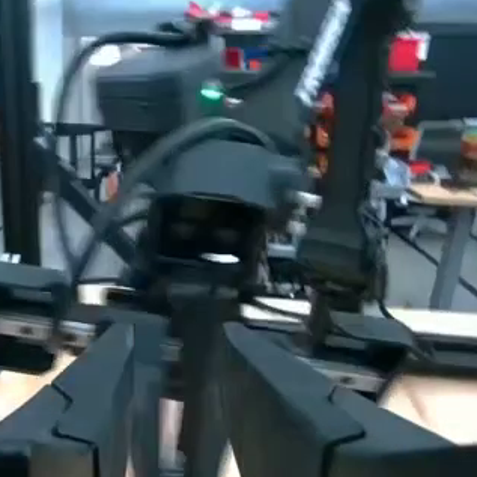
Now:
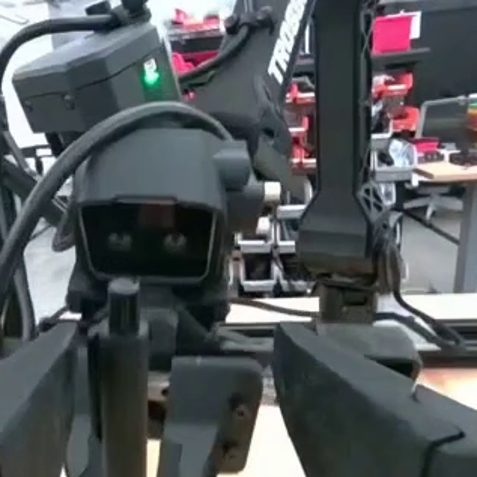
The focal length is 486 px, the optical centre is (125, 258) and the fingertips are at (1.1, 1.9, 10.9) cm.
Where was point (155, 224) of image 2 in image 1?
[213, 219]
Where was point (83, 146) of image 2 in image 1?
[165, 148]
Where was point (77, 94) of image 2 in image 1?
[152, 101]
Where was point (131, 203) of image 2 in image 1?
[204, 199]
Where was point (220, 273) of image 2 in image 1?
[255, 267]
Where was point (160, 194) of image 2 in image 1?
[226, 194]
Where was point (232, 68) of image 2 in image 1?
[269, 88]
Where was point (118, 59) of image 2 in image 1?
[192, 77]
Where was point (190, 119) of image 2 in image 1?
[250, 136]
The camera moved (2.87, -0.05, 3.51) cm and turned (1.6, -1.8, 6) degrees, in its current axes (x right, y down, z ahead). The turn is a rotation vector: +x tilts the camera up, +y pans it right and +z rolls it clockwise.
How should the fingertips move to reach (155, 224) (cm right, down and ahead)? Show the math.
Match in image 1: (213, 219)
Lens distortion: small
With the camera's turn undone = (213, 219) rotated by (-1.6, 1.8, -6) degrees = (225, 223)
Disparity in x = 225 − 155 = 70 px
Pixels from centre = 225 − 125 = 100 px
Depth = (focal length × move right − pixels from centre × move ahead) ÷ disparity = (486 × 2.87 − 100 × 3.51) ÷ 70 = (1394.82 − 351) ÷ 70 = 1043.82 ÷ 70 = 14.9 cm
Right of the camera = (x − centre x) × depth ÷ focal length = (155 − 125) × 14.9 ÷ 486 = 0.9 cm
Down from the camera = (y − centre y) × depth ÷ focal length = (224 − 258) × 14.9 ÷ 486 = -1.0 cm
From the fingertips = (right, down, depth) − fingertips = (0.9, -1.0, 14.9) − (1.1, 1.9, 10.9) = (-0.2, -2.9, 4.0) cm
Between the fingers? no
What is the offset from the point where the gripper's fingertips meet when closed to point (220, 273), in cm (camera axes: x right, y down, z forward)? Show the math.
Match in image 1: (255, 267)
Lens distortion: small
With the camera's turn undone = (255, 267) rotated by (-1.6, 1.8, -6) degrees = (272, 266)
Disparity in x = 272 − 220 = 52 px
Pixels from centre = 272 − 125 = 147 px
Depth = (focal length × move right − pixels from centre × move ahead) ÷ disparity = (486 × 2.87 − 147 × 3.51) ÷ 52 = (1394.82 − 515.97) ÷ 52 = 878.85 ÷ 52 = 16.9 cm
Right of the camera = (x − centre x) × depth ÷ focal length = (220 − 125) × 16.9 ÷ 486 = 3.3 cm
Down from the camera = (y − centre y) × depth ÷ focal length = (273 − 258) × 16.9 ÷ 486 = 0.5 cm
From the fingertips = (right, down, depth) − fingertips = (3.3, 0.5, 16.9) − (1.1, 1.9, 10.9) = (2.2, -1.4, 6.0) cm
Between the fingers? no
